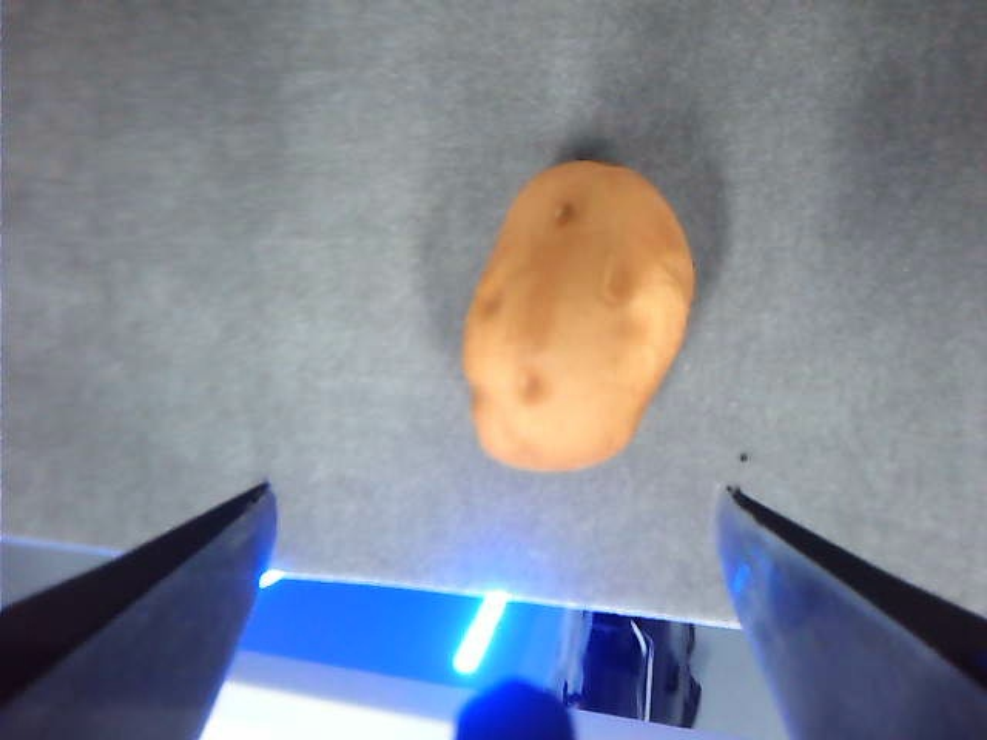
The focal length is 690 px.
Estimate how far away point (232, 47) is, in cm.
25.8
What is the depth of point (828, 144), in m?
0.216
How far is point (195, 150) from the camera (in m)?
0.268
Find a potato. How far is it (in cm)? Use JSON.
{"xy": [577, 315], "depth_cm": 18.5}
